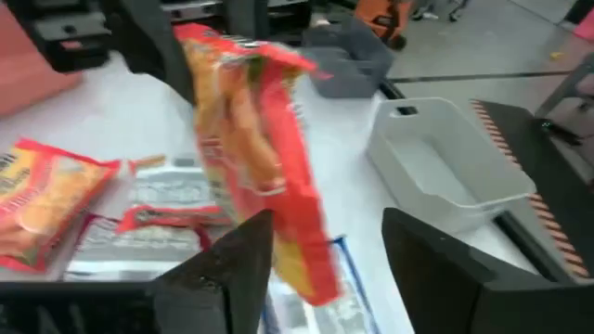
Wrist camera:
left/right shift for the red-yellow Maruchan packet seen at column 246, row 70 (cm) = 2.8 left
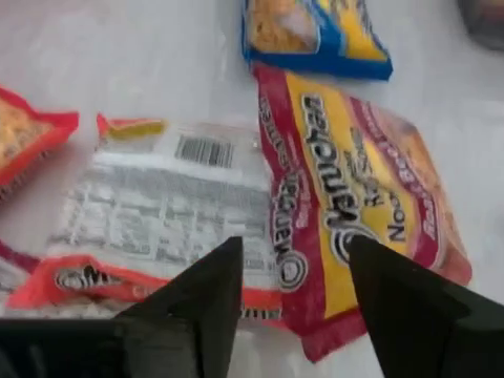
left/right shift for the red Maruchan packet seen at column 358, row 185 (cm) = 3.2 right
